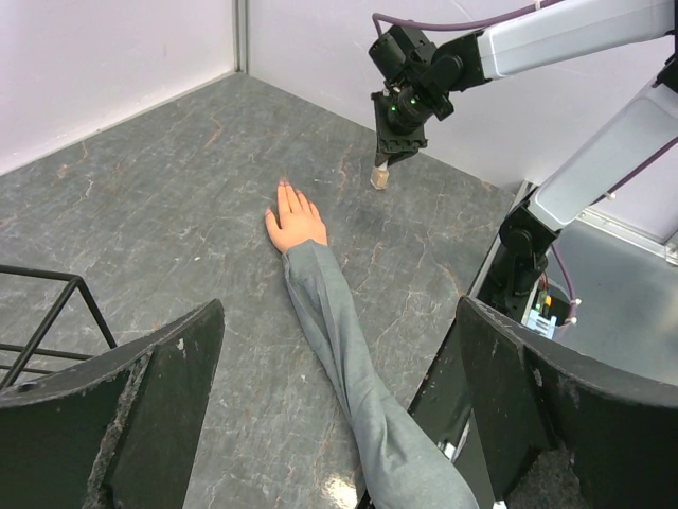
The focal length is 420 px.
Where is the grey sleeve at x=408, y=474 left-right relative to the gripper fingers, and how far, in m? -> Measured sideways from the fingers, the position of the grey sleeve at x=408, y=474 is 0.061 m to the right.
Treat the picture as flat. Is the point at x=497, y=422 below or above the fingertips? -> In the picture, the point at x=497, y=422 is below the fingertips.
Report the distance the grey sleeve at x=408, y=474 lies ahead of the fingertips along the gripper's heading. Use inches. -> Looking down the gripper's axis, the fingertips are behind the grey sleeve at x=408, y=474 by 0.3 in.
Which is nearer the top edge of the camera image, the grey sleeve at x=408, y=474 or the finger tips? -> The finger tips are closer to the top edge than the grey sleeve at x=408, y=474.
